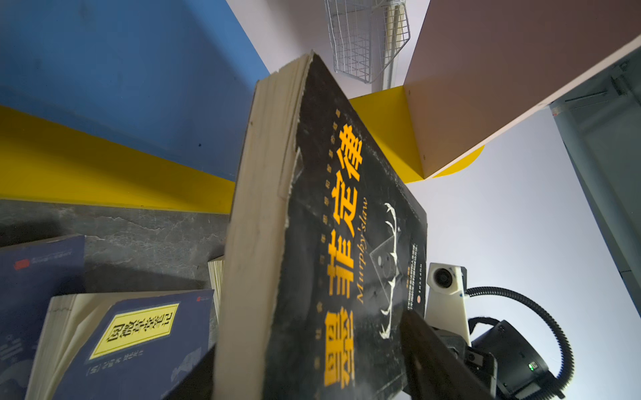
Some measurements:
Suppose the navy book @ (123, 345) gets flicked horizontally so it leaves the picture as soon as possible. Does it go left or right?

left

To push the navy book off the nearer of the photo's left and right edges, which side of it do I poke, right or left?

right

